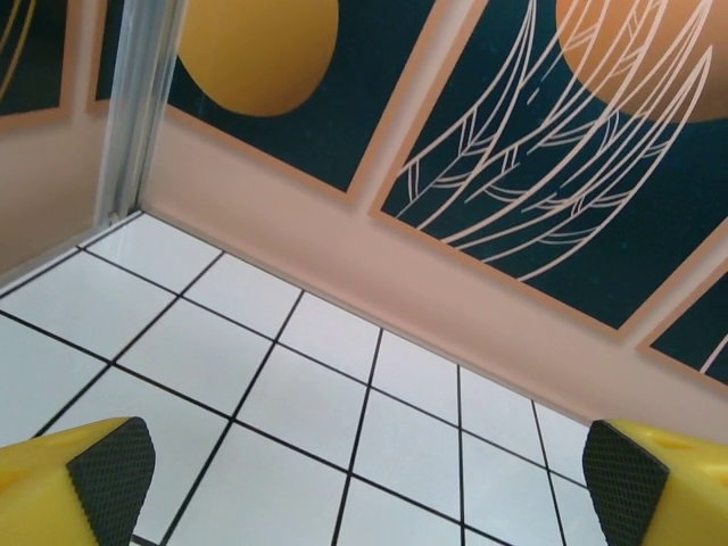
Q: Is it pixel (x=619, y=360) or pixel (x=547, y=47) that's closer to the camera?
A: pixel (x=547, y=47)
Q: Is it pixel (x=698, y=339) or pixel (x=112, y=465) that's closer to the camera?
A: pixel (x=112, y=465)
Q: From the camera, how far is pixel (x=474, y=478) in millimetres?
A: 398 millimetres
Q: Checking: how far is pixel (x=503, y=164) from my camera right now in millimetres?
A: 451 millimetres
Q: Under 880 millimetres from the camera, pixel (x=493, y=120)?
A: yes
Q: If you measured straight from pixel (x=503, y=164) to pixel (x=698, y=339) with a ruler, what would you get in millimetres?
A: 305 millimetres
